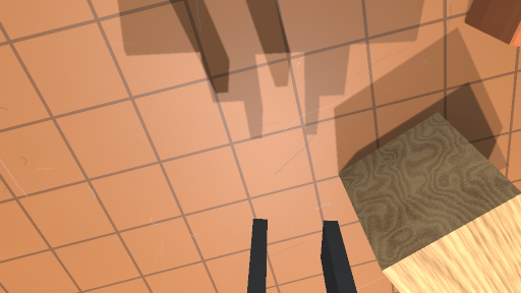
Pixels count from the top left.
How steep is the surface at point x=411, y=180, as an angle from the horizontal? 90 deg
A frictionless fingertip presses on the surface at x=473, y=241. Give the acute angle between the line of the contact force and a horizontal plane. 90 deg
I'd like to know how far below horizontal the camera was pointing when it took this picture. 57 deg
